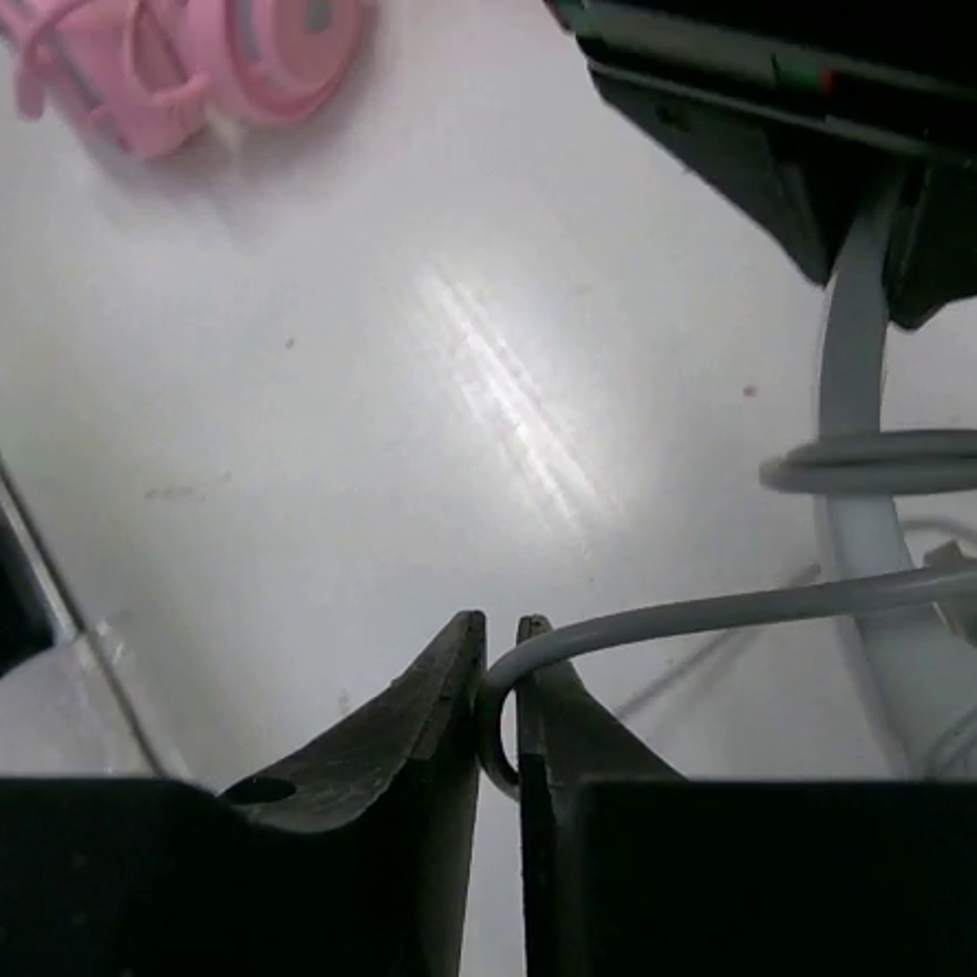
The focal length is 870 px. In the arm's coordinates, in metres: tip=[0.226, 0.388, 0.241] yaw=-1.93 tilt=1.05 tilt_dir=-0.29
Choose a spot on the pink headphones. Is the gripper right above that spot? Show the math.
Pink headphones: pixel (184, 56)
Going straight down, the gripper lands at: (583, 661)
Error right in the image: about -0.155 m
Error up in the image: about 0.239 m
Image right, in the arm's axes = (cos(yaw), sin(yaw)) = (cos(-1.93), sin(-1.93)) = (-0.352, -0.936)
Image up, in the arm's axes = (-sin(yaw), cos(yaw)) = (0.936, -0.352)
Move = error right * image right + error up * image up = -0.155 * (-0.352, -0.936) + 0.239 * (0.936, -0.352) = (0.278, 0.061) m
New position = tip + move = (0.226, 0.388) + (0.278, 0.061) = (0.504, 0.449) m
Distance to move = sqrt(0.278^2 + 0.061^2) = 0.285 m
Lined up (within 0.02 m)? 0.285 >= 0.02, so no
